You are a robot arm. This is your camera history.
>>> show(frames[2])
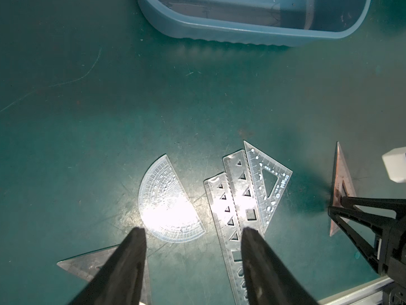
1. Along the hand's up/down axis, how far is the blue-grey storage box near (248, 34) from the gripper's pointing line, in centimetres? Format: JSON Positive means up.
{"up_cm": 8.6}
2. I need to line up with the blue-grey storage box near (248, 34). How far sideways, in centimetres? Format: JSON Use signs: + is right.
{"right_cm": 4.8}
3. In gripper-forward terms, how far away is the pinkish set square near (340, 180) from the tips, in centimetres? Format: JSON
{"estimate_cm": 16.4}
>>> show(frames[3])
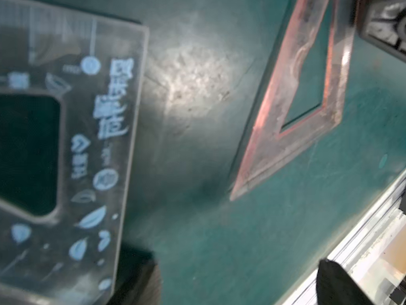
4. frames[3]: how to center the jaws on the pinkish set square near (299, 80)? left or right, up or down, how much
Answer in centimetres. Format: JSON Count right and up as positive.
{"right_cm": 2.3, "up_cm": 5.6}
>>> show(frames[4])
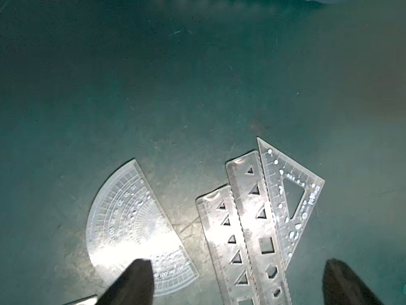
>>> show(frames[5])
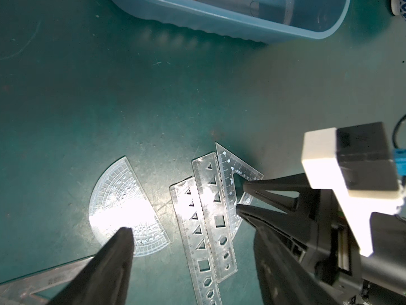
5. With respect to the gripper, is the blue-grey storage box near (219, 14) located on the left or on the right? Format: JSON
{"estimate": "right"}
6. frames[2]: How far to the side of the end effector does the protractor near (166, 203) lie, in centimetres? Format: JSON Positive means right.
{"right_cm": -3.2}
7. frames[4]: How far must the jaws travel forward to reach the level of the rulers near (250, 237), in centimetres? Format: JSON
{"estimate_cm": 10.5}
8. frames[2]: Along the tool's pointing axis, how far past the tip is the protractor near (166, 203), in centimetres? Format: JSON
{"estimate_cm": 9.6}
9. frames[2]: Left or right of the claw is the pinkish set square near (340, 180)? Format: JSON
{"estimate": "right"}
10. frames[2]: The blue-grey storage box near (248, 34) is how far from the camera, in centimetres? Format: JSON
{"estimate_cm": 16.8}
